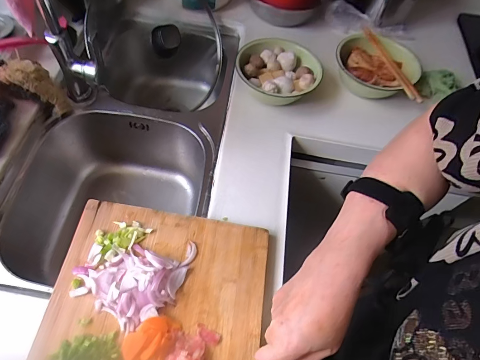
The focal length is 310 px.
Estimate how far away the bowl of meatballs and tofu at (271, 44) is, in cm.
65.7
